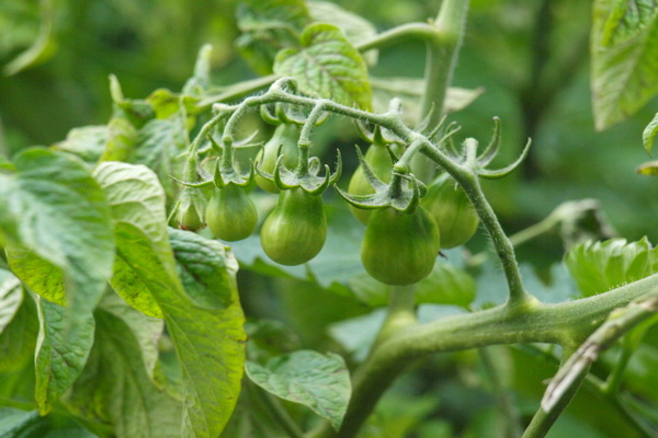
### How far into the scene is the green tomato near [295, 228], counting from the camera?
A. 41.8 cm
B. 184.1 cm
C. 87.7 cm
A

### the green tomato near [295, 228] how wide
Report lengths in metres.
0.023 m

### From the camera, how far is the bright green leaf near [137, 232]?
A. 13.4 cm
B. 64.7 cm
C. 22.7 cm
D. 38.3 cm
D

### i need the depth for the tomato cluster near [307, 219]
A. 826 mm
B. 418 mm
B

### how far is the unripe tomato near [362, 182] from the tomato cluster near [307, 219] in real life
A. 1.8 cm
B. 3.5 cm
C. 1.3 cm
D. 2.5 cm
B

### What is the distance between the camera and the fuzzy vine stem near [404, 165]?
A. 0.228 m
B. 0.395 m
B

